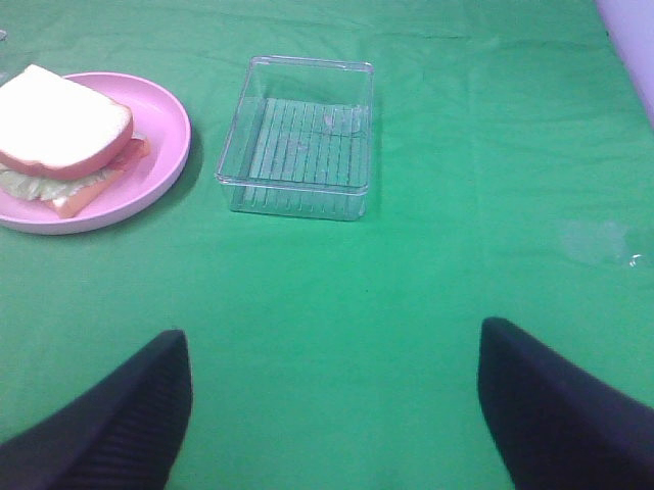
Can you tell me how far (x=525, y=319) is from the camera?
406mm

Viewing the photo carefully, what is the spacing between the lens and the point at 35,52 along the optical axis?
2.005 feet

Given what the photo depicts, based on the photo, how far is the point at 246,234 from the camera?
1.468 feet

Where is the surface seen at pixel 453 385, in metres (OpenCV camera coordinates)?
(0.090, 0.114, 0.368)

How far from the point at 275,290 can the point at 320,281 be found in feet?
0.123

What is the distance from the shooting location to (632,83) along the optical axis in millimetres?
631

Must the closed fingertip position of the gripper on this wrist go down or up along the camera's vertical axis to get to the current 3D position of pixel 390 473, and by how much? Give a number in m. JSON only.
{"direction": "down", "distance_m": 0.126}

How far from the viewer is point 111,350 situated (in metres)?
0.372

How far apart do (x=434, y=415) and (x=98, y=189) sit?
340 mm

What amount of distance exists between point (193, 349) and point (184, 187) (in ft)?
0.554

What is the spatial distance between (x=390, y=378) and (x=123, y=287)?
22.0cm

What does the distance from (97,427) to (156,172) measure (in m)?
0.432

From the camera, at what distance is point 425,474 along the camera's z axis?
1.079 feet

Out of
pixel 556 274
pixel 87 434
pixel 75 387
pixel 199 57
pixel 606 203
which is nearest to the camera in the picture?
pixel 87 434

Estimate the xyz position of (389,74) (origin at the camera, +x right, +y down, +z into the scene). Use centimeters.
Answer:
(7.6, -18.4, 62.0)

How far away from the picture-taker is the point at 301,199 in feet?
1.462

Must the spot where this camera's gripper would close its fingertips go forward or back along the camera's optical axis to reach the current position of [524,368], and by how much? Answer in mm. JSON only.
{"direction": "back", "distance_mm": 24}

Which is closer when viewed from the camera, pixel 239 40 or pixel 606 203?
pixel 606 203

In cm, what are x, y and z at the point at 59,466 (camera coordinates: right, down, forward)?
(-3.5, 3.1, 6.7)

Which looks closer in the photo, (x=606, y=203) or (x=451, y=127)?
(x=606, y=203)

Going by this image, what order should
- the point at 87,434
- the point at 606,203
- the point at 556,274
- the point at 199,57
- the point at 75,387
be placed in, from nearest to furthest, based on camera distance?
1. the point at 87,434
2. the point at 75,387
3. the point at 556,274
4. the point at 606,203
5. the point at 199,57

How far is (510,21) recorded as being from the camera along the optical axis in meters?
0.714

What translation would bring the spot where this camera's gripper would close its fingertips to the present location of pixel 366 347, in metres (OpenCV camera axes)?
(0.029, 0.060, 0.262)

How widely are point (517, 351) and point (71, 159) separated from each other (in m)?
0.425

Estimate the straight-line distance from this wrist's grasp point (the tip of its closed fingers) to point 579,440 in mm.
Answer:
57

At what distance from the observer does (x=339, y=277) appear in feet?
1.387

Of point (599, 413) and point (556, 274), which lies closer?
point (599, 413)
